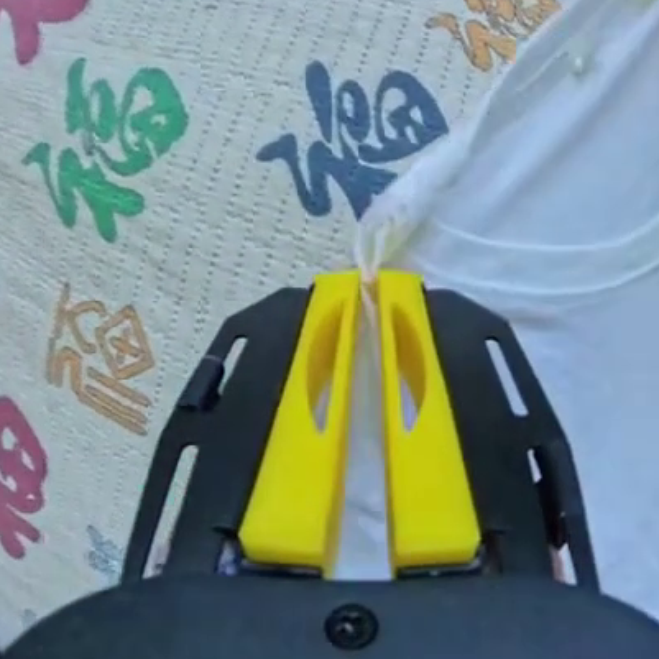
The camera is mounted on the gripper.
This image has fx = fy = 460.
Question: depth from camera for the point at (224,275)
Use cm.
Answer: 22

Question: depth from camera for the point at (597,86)
Use cm.
Answer: 18

Question: depth from camera for the point at (181,285)
Use cm.
Answer: 23

Question: depth from camera for the point at (18,436)
Use cm.
Answer: 26

